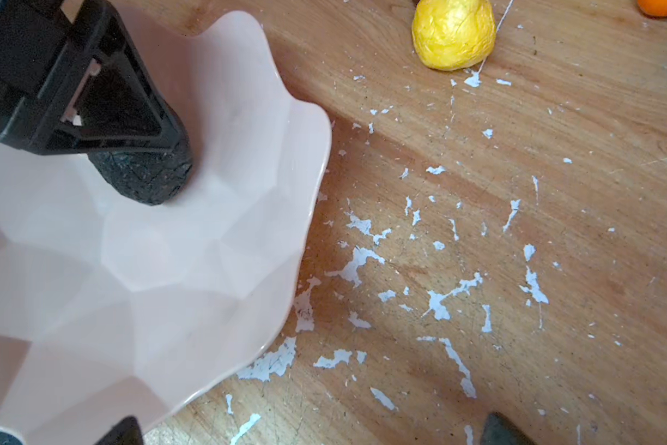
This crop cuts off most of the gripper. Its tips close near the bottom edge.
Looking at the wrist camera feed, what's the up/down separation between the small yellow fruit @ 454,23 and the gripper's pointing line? 88 mm up
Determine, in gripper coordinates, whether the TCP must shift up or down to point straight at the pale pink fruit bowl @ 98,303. down
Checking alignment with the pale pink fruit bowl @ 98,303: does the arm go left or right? left
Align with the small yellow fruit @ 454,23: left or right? right
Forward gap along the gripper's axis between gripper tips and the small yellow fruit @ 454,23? approx. 202 mm
